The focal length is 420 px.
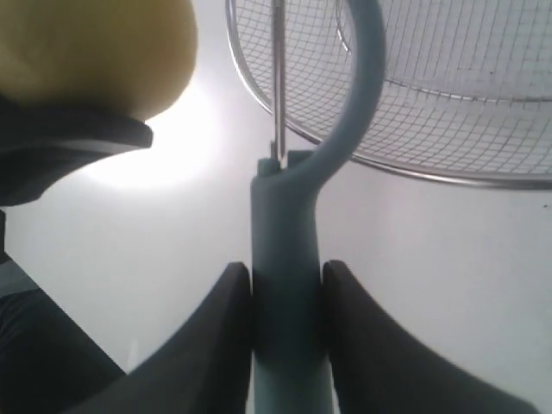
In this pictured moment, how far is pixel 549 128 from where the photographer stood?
0.22 m

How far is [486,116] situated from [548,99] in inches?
1.15

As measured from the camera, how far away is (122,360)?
500mm

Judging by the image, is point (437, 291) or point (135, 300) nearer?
point (437, 291)

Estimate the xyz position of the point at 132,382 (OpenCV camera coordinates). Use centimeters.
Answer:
(-2.2, 2.9, 6.5)

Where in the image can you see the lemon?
(95, 52)

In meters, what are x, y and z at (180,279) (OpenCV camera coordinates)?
(-0.094, 0.091, 0.425)

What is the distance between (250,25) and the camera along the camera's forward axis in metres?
0.33

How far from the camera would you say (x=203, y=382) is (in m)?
0.06

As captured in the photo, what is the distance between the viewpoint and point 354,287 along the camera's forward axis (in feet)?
0.32

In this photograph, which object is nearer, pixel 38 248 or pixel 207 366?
pixel 207 366

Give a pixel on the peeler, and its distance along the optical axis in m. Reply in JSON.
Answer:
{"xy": [290, 285], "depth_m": 0.102}

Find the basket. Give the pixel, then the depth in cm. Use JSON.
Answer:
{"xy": [466, 176], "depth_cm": 17.1}

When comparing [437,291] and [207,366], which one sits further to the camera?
[437,291]

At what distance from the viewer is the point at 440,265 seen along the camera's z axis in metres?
0.25

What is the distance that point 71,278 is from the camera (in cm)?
60.6

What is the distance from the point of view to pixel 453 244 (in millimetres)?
244

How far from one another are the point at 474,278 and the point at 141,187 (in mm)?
365

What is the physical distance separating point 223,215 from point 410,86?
0.20 m

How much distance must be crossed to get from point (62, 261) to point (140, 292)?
0.22 m
